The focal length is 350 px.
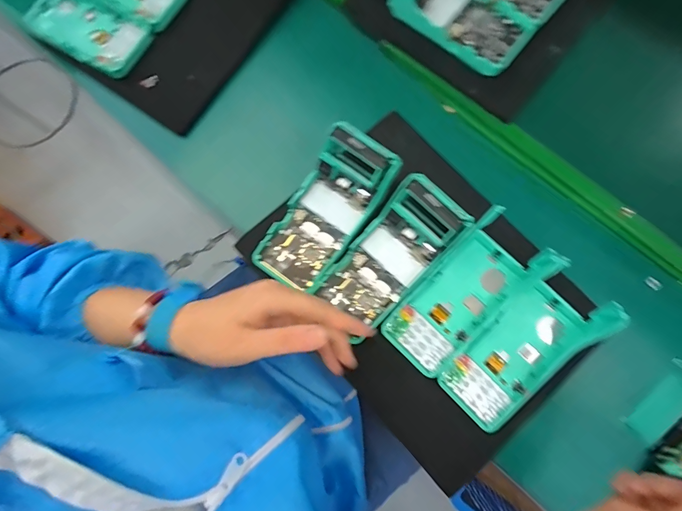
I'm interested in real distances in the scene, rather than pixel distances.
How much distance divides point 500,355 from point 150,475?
0.312 meters

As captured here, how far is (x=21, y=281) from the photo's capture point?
319 mm

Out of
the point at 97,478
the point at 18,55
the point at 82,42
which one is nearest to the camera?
the point at 97,478

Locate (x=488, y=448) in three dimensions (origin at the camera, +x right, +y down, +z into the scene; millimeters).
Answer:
(149, 195, 345)

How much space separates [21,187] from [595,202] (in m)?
1.890

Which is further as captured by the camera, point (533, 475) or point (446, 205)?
point (533, 475)

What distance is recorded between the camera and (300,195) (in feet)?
1.280

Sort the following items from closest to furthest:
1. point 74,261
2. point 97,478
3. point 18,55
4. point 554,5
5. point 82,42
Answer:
point 97,478
point 74,261
point 554,5
point 82,42
point 18,55

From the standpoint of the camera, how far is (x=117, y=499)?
0.189 m

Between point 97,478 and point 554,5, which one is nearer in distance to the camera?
point 97,478

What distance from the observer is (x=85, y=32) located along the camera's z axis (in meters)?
0.464

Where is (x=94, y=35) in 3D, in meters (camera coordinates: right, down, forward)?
(-0.305, -0.273, 0.462)

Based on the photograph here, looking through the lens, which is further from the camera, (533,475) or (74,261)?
(533,475)

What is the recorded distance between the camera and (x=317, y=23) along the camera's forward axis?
841mm

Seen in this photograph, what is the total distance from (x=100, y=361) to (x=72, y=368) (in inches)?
0.65

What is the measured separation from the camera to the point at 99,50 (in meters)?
0.458

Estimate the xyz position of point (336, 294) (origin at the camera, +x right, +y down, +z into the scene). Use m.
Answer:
(-0.004, 0.042, 0.371)

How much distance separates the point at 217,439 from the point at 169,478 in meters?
0.035

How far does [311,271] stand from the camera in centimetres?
37.7

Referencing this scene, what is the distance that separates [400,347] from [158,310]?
225mm

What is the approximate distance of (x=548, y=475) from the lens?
39.6 cm

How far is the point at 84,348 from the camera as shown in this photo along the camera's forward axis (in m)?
0.261

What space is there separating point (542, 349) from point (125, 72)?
0.580 meters
